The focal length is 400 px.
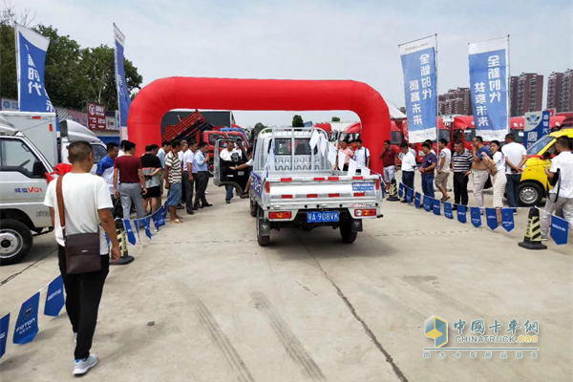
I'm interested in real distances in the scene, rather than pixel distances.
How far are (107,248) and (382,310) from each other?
2.67 metres

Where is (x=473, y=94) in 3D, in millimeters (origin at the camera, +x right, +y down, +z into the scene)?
(5184, -2692, 11242)

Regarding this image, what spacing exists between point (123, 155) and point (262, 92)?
18.0 ft

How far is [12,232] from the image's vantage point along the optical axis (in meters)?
5.82

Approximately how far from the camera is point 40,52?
1177 cm

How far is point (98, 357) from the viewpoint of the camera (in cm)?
331

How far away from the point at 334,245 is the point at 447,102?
190 feet

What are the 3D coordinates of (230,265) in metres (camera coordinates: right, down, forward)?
(-0.79, 1.05, 5.74)

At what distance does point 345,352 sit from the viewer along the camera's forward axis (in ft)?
10.9

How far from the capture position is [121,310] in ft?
13.9

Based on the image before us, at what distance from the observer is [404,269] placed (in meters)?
5.45

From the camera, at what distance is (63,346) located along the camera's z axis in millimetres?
3529

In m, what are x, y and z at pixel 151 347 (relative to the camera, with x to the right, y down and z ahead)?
(-1.16, 1.33, 3.46)

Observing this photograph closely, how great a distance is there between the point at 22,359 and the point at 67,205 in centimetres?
141

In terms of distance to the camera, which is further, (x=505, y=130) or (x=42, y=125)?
(x=505, y=130)

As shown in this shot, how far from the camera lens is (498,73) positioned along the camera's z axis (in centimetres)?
1077

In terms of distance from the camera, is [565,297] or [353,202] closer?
[565,297]

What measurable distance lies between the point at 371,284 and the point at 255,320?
5.38 feet

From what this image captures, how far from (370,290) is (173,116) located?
24.6 meters

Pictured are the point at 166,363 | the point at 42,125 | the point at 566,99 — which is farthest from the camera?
the point at 566,99

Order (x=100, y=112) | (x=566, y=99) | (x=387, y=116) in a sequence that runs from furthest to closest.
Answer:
1. (x=566, y=99)
2. (x=100, y=112)
3. (x=387, y=116)

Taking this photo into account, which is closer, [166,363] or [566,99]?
[166,363]

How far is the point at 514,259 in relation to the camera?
586 centimetres
